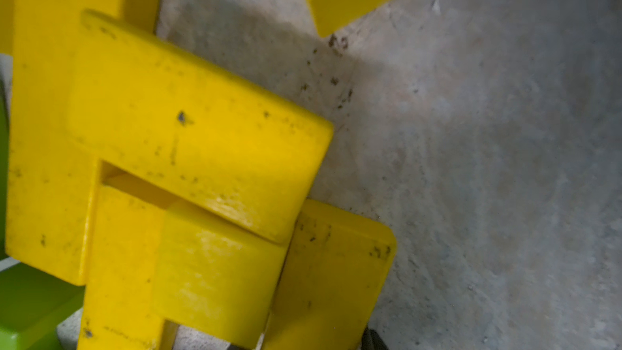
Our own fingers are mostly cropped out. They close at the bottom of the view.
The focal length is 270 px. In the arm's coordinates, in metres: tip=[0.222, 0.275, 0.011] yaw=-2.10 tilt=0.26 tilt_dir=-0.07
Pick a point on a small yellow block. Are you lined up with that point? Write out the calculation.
Small yellow block: at (215, 275)
Spot straight below the gripper: (302, 345)
Gap right in the picture ≈ -0.022 m
Gap up in the picture ≈ 0.035 m
Picture right, in the arm's axes = (cos(yaw), sin(yaw)) = (cos(-2.10), sin(-2.10)) = (-0.505, -0.863)
Picture up, in the arm's axes = (-sin(yaw), cos(yaw)) = (0.863, -0.505)
Move = gap right * picture right + gap up * picture up = -0.022 * (-0.505, -0.863) + 0.035 * (0.863, -0.505) = (0.041, 0.001) m
Goal = tip + move = (0.222, 0.275) + (0.041, 0.001) = (0.263, 0.276) m
Distance to move = sqrt(0.041^2 + 0.001^2) = 0.041 m
Lined up (within 0.02 m)? 0.041 >= 0.02, so no
